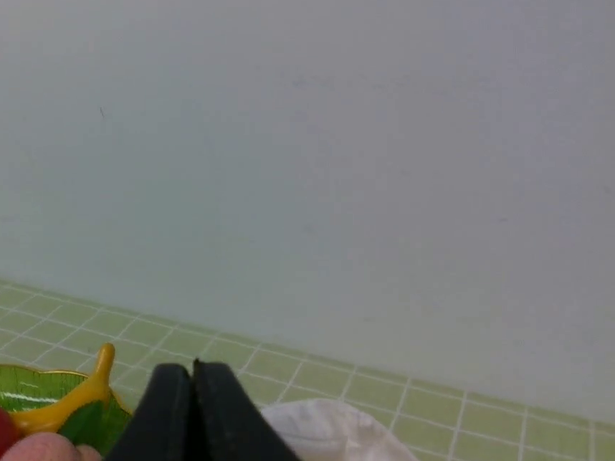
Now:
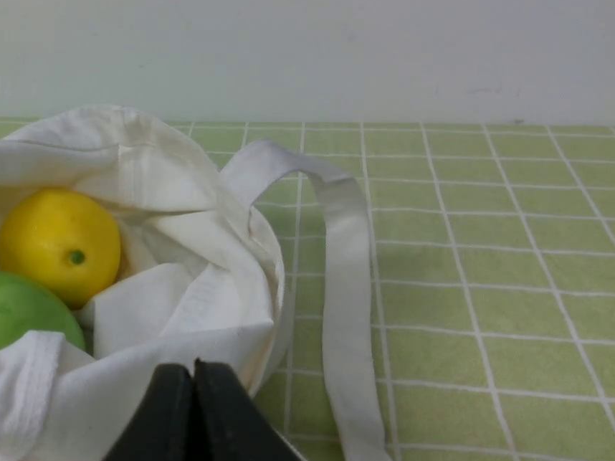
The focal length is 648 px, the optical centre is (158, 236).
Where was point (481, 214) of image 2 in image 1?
out of view
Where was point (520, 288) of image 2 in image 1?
out of view
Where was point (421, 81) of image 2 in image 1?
out of view
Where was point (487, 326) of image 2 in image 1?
out of view
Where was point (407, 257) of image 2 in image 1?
out of view
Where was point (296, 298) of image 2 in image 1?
out of view
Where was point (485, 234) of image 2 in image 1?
out of view
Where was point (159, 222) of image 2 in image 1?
out of view
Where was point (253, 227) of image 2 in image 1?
out of view
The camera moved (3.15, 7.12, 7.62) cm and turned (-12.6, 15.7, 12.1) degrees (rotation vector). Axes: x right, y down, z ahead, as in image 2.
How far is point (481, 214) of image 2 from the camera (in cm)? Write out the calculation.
Same point in image 1: out of view, so can't triangulate
Depth by eye: about 44.6 cm
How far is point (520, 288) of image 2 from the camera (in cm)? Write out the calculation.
Same point in image 1: out of view, so can't triangulate
Depth by eye: about 38.2 cm
